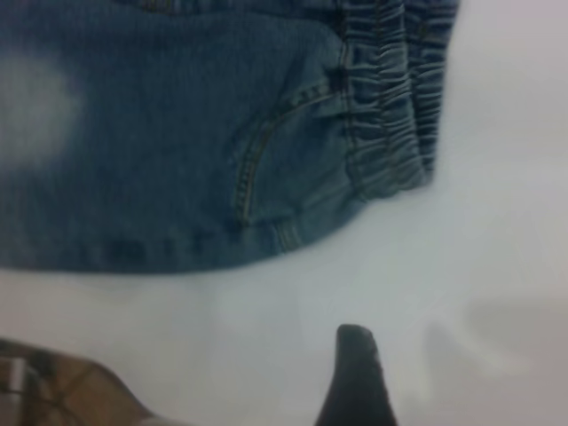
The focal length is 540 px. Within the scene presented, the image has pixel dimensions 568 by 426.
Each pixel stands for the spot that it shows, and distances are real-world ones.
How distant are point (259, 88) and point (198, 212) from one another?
9.7 centimetres

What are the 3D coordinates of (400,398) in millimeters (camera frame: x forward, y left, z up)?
(338, -76, -112)

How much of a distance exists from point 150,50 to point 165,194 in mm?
110

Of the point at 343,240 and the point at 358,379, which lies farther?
the point at 343,240

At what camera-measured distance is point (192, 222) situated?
38.1 centimetres

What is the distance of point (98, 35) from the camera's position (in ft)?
1.364

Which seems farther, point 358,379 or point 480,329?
point 480,329

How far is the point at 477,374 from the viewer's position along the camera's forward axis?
0.326 m

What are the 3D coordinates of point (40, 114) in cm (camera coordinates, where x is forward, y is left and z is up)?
(42.3, 18.5, 8.0)

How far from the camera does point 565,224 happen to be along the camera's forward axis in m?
0.318

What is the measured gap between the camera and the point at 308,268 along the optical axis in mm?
358

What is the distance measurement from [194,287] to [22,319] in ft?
0.473

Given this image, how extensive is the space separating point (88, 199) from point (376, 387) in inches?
13.85

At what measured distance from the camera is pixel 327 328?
1.158 ft

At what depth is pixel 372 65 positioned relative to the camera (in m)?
0.351

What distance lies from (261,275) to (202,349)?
2.62 inches

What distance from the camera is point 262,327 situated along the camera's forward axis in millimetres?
365

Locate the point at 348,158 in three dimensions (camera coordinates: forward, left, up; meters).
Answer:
(0.349, -0.045, 0.039)

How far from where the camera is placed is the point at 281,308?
1.188 ft

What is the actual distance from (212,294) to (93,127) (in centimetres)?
15.7

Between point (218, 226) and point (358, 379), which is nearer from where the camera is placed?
point (358, 379)
